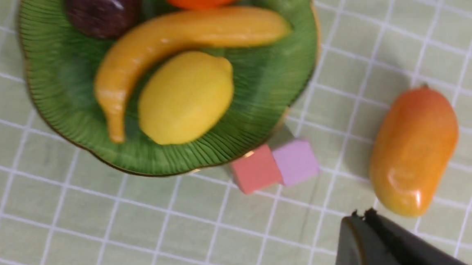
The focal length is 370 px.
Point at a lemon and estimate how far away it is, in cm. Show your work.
Pixel: (186, 95)
Edge pixels: (151, 138), (220, 57)
Size in the image = √((220 − 151)² + (138 − 57)²) = 106 px
Real size ≈ 8.6 cm
Distance from the camera = focal length × real size ÷ size in the image = 370 × 8.6 ÷ 106 = 30.0 cm
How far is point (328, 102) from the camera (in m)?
0.359
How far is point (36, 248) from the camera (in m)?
0.336
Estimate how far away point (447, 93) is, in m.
0.368
